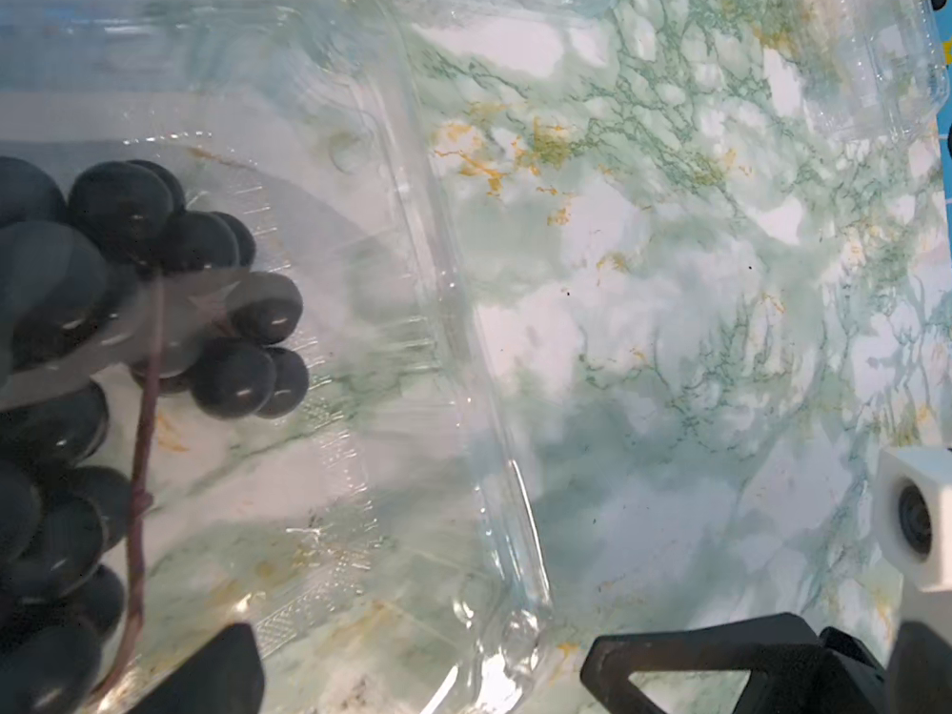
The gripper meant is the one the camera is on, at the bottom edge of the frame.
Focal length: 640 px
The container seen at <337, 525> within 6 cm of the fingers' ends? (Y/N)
N.
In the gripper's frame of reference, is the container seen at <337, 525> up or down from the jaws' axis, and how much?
Down by 6.1 cm.
